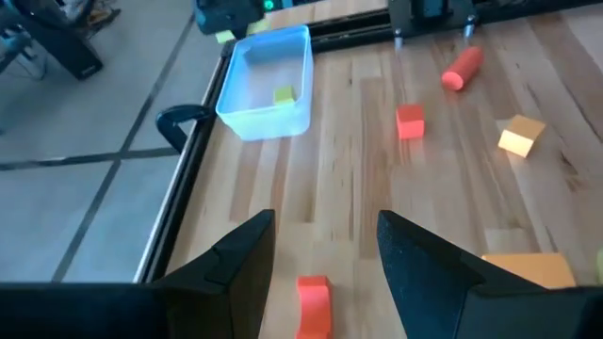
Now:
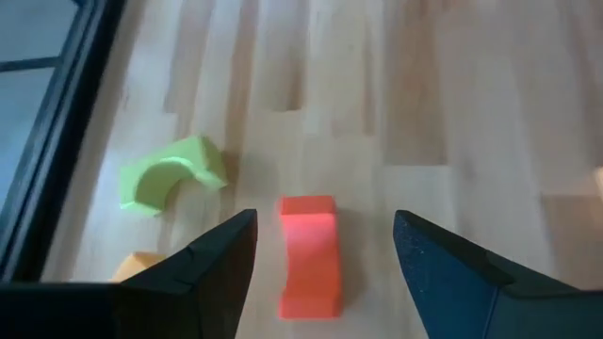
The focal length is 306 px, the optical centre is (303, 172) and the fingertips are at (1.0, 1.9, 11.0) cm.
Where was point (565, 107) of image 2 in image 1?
[461, 226]
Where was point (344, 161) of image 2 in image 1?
[336, 256]
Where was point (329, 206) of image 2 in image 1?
[325, 281]
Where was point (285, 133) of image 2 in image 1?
[302, 236]
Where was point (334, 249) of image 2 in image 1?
[328, 308]
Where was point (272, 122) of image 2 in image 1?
[295, 230]
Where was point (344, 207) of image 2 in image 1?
[335, 285]
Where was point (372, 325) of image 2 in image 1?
out of view
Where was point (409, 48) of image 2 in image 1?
[376, 187]
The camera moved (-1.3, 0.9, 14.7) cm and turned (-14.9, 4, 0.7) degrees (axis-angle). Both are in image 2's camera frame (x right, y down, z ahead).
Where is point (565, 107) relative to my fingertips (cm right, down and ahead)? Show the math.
In image 1: (461, 226)
Lens distortion: small
With the camera's turn undone = (461, 226) rotated by (14.9, -4, -0.7) degrees = (433, 144)
Disparity in x = 433 - 565 = -132 px
Pixels from centre = 433 - 303 = 130 px
Depth = (focal length * move right - pixels from centre * move ahead) / disparity = (306 * (-1.3) - 130 * 14.7) / (-132) = (-397.8 - 1911) / (-132) = -2308.8 / (-132) = 17.5 cm
Right of the camera ~ 15.2 cm
Down from the camera ~ -3.8 cm
From the fingertips = (right, down, depth) - fingertips = (15.2, -3.8, 17.5) - (1.0, 1.9, 11.0) = (14.2, -5.7, 6.5) cm
Between the fingers? no
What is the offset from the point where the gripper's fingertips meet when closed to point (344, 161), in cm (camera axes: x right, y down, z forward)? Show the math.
In image 1: (336, 256)
Lens distortion: small
With the camera's turn undone = (336, 256) rotated by (14.9, -4, -0.7) degrees = (314, 174)
Disparity in x = 314 - 344 = -30 px
Pixels from centre = 314 - 303 = 11 px
Depth = (focal length * move right - pixels from centre * move ahead) / disparity = (306 * (-1.3) - 11 * 14.7) / (-30) = (-397.8 - 161.7) / (-30) = -559.5 / (-30) = 18.6 cm
Right of the camera = (x - centre x) * depth / focal length = (344 - 303) * 18.6 / 306 = 2.5 cm
Down from the camera = (y - centre y) * depth / focal length = (161 - 172) * 18.6 / 306 = -0.7 cm
From the fingertips = (right, down, depth) - fingertips = (2.5, -0.7, 18.6) - (1.0, 1.9, 11.0) = (1.5, -2.6, 7.6) cm
Between the fingers? no
